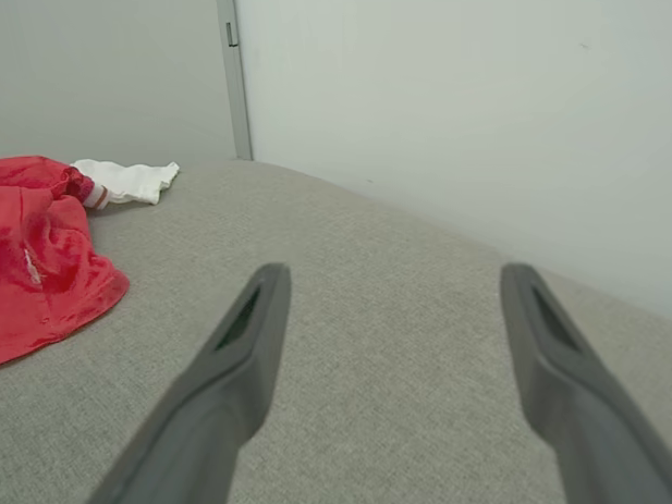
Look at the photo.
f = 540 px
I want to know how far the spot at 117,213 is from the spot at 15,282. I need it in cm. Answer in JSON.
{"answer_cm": 15.4}
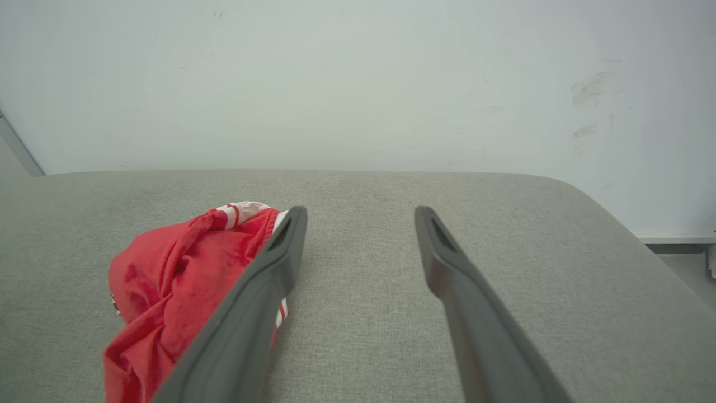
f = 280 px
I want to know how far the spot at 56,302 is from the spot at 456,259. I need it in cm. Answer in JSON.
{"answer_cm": 37.9}
